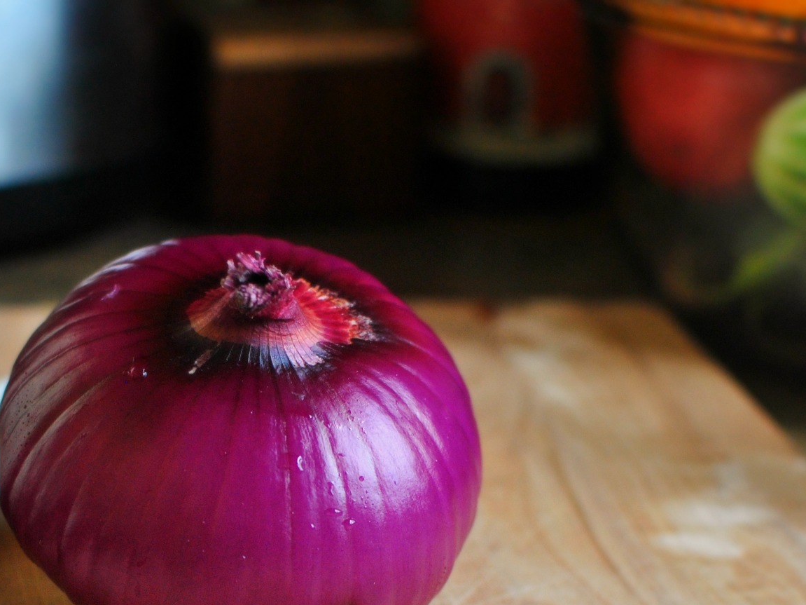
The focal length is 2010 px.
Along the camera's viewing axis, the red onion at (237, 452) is 39.9cm out.
